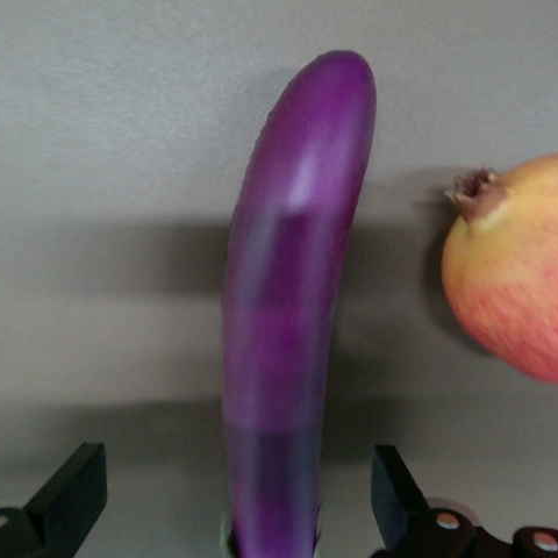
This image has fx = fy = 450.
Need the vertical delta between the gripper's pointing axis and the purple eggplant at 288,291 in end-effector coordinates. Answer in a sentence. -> In end-effector coordinates, the vertical delta from the gripper's pointing axis to the purple eggplant at 288,291 is 6.2 centimeters up.
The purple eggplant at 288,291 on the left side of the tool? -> No.
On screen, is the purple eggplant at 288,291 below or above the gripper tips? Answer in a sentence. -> The purple eggplant at 288,291 appears above the gripper tips in the photo.
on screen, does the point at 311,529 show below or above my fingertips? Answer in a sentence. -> The point at 311,529 appears below the fingertips in the photo.
